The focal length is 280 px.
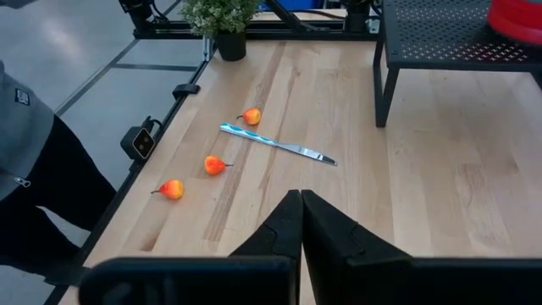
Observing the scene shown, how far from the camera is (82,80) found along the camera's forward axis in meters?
2.300

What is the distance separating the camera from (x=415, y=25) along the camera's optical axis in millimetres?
448

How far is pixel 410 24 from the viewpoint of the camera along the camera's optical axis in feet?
1.475

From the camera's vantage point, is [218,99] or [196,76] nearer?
[218,99]

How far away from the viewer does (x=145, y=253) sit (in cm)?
38.5

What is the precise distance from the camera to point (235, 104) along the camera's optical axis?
0.577 m

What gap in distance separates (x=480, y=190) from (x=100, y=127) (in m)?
2.108

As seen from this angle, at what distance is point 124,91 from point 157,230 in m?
2.078

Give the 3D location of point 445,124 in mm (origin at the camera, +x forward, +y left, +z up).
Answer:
(484, -309, 52)

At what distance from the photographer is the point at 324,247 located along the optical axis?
0.230 ft

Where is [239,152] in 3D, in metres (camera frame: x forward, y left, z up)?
(0.491, 0.059, 0.004)

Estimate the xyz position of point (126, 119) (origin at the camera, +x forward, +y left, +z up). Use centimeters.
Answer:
(190.1, 101.8, 24.5)

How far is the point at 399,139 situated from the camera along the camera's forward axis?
1.553ft

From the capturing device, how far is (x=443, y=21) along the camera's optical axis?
0.445 metres

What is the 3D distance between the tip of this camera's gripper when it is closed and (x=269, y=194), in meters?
0.322

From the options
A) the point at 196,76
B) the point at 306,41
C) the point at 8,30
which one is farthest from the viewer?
the point at 8,30

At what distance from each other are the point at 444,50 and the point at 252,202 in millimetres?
362

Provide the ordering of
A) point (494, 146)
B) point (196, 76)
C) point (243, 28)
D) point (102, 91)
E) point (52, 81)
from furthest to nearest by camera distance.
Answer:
point (52, 81) → point (102, 91) → point (196, 76) → point (243, 28) → point (494, 146)

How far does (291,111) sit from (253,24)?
36.9cm

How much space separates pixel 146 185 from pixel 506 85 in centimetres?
70.7

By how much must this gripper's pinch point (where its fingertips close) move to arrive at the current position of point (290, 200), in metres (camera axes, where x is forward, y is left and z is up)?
(-0.015, 0.004, 0.003)

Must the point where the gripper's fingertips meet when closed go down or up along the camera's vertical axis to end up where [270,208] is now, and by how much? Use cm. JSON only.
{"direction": "down", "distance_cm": 6.4}

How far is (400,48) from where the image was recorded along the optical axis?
0.409 m

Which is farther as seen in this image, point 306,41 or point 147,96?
point 147,96

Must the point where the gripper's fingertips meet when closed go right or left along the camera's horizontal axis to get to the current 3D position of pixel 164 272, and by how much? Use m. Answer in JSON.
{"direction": "left", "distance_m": 0.024}

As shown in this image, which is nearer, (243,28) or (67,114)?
(243,28)
